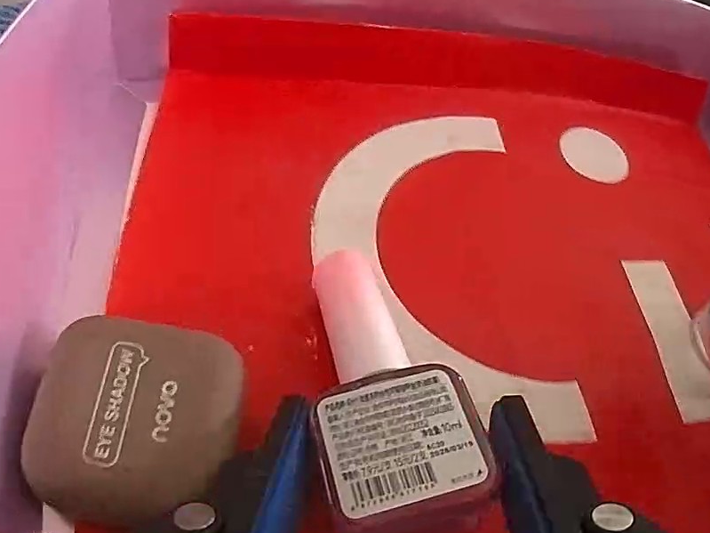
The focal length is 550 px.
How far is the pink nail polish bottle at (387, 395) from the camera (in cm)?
11.4
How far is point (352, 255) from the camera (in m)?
0.150
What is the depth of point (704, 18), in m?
0.221
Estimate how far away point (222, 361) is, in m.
0.119
